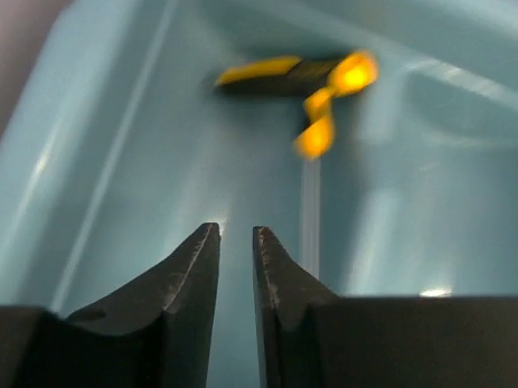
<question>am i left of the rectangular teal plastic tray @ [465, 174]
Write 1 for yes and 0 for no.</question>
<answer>1</answer>
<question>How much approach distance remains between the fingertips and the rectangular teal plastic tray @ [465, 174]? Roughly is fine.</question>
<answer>8 centimetres</answer>
